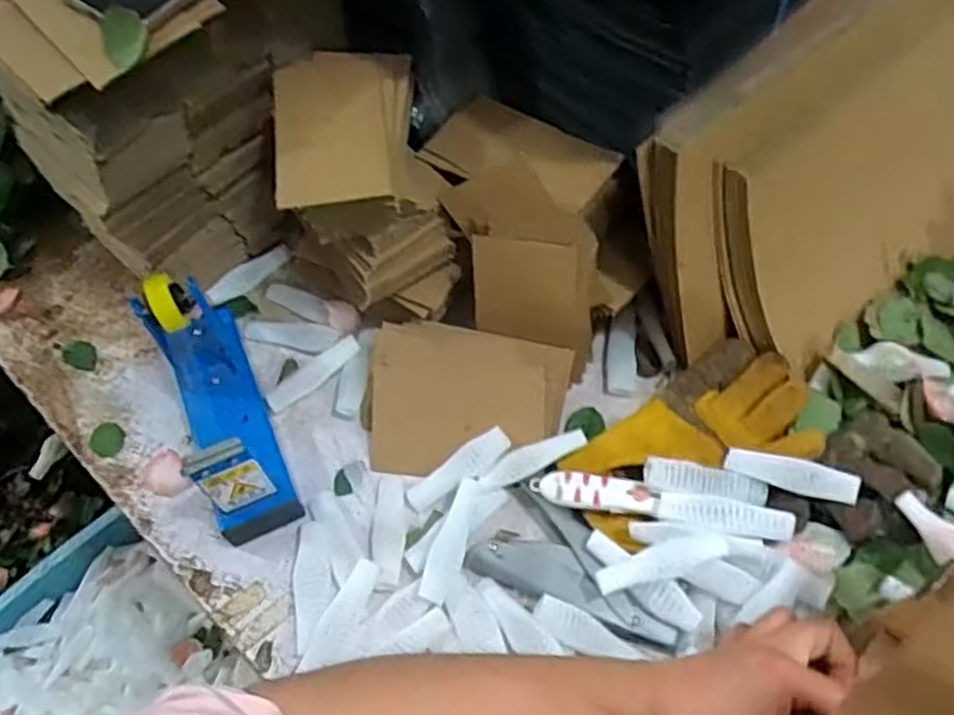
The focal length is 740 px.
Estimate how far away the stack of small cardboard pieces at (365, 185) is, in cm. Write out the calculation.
Opposite edges: (329, 52), (365, 311)
True size ≈ 21.1 cm
Size in pixels = √((365 − 329)² + (311 − 52)²) = 261 px
Distance from the camera = focal length × true size / size in pixels = 740 × 21.1 / 261 = 59.8 cm
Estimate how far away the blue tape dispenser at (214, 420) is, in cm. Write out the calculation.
Opposite edges: (179, 285), (267, 534)
True size ≈ 20.6 cm
Size in pixels = √((267 − 179)² + (534 − 285)²) = 264 px
Distance from the camera = focal length × true size / size in pixels = 740 × 20.6 / 264 = 57.7 cm
